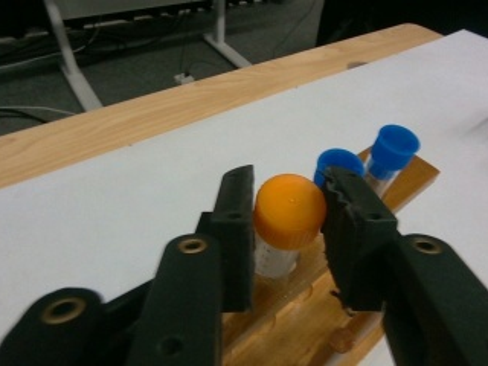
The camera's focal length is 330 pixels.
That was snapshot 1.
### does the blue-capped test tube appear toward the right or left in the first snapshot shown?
right

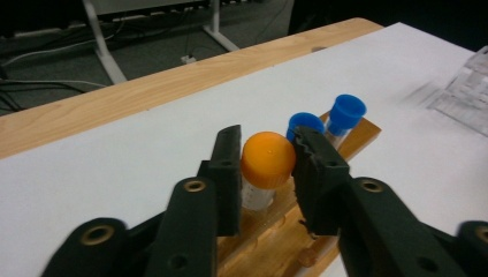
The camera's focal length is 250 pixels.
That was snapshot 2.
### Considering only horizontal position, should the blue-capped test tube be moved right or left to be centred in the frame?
left

